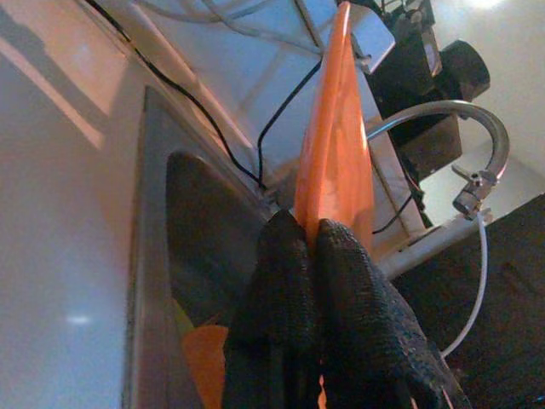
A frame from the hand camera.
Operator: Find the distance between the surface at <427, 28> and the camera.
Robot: About 56.6 cm
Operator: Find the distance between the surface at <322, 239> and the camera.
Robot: About 8.3 cm
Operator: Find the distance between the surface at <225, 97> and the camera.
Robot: About 51.6 cm
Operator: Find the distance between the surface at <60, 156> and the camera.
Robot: About 19.3 cm
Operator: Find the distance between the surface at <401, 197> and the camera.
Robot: About 61.0 cm
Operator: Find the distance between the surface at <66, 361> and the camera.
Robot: About 12.8 cm
